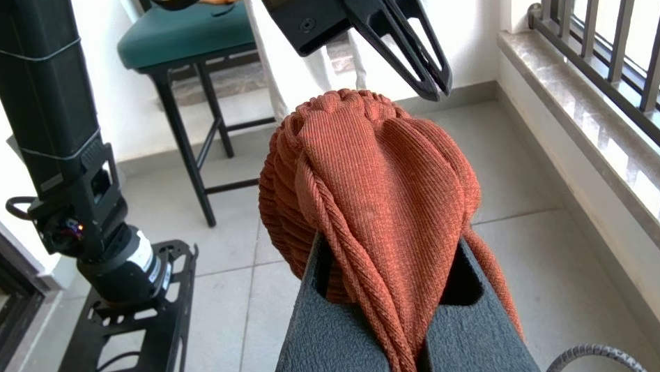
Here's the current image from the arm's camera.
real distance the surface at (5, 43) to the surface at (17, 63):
1.7 cm.
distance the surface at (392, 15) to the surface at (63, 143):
34.4 cm.
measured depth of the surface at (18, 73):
37.7 cm.
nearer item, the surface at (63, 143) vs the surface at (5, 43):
The surface at (5, 43).
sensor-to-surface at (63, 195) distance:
46.3 cm.
